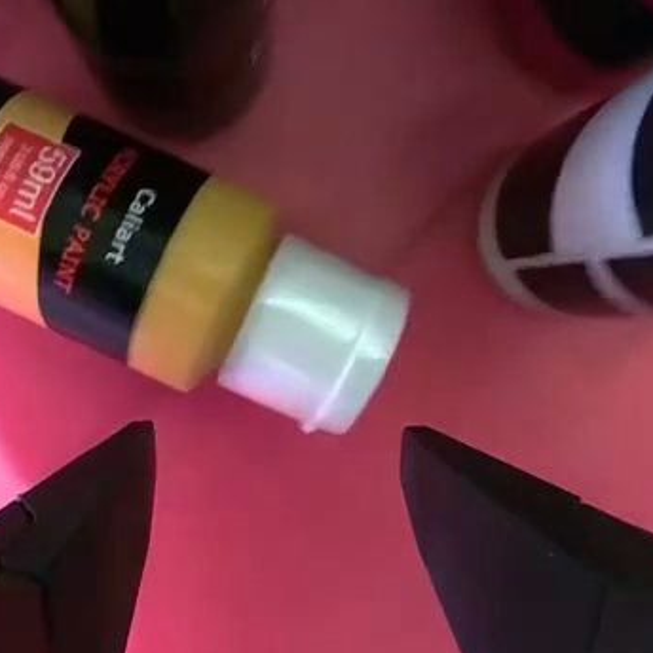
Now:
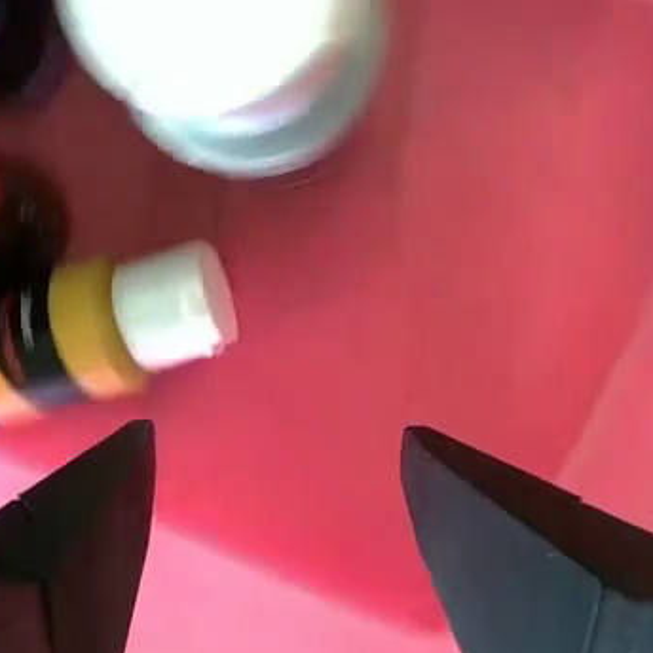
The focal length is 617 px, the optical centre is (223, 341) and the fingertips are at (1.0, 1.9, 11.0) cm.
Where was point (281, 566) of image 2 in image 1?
out of view
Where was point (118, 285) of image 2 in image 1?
[279, 270]
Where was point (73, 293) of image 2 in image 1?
[218, 239]
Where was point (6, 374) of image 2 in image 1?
[48, 263]
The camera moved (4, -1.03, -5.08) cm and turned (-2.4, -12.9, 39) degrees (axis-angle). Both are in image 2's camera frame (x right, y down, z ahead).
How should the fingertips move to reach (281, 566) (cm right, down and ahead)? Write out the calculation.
Match in image 1: out of view, so can't triangulate
Depth by eye: about 17.4 cm
Right of the camera = (x - centre x) * depth / focal length = (281 - 223) * 17.4 / 617 = 1.6 cm
Down from the camera = (y - centre y) * depth / focal length = (566 - 341) * 17.4 / 617 = 6.3 cm
Offset = (right, down, depth) - fingertips = (1.6, 6.3, 17.4) - (1.0, 1.9, 11.0) = (0.6, 4.4, 6.4) cm
Between the fingers? no
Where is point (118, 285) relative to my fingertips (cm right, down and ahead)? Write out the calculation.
Match in image 1: (279, 270)
Lens distortion: small
Without the rotation = (279, 270) rotated by (2.4, 12.9, -39) degrees = (344, 175)
Shift in x = 344 - 118 = 226 px
Pixels from centre = 344 - 223 = 121 px
Depth = (focal length * move right - pixels from centre * move ahead) / shift = (617 * 4 - 121 * (-5.08)) / 226 = (2468 - (-614.68)) / 226 = 3082.68 / 226 = 13.6 cm
Right of the camera = (x - centre x) * depth / focal length = (118 - 223) * 13.6 / 617 = -2.3 cm
Down from the camera = (y - centre y) * depth / focal length = (285 - 341) * 13.6 / 617 = -1.2 cm
Offset = (right, down, depth) - fingertips = (-2.3, -1.2, 13.6) - (1.0, 1.9, 11.0) = (-3.3, -3.1, 2.6) cm
Between the fingers? no
